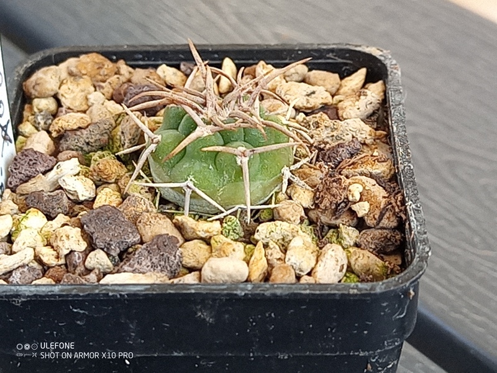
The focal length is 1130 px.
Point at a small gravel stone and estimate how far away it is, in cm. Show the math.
Location: (135, 278)
Edges: (100, 280), (168, 278)
Size in the image = sqrt((168 - 100)**2 + (280 - 278)**2) = 68 px
Actual size ~ 1.0 cm
Distance from the camera = focal length * actual size / size in the image = 1130 * 1.0 / 68 = 16.6 cm
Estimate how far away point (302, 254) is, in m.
0.17
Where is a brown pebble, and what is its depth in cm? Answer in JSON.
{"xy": [155, 257], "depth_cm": 17.2}
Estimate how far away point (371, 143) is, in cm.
19.8
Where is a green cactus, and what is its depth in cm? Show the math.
Location: (217, 145)
Edges: (141, 156), (295, 134)
Size in the image = sqrt((295 - 141)**2 + (156 - 134)**2) = 156 px
Actual size ~ 2.5 cm
Distance from the camera = focal length * actual size / size in the image = 1130 * 2.5 / 156 = 18.1 cm
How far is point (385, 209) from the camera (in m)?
0.18
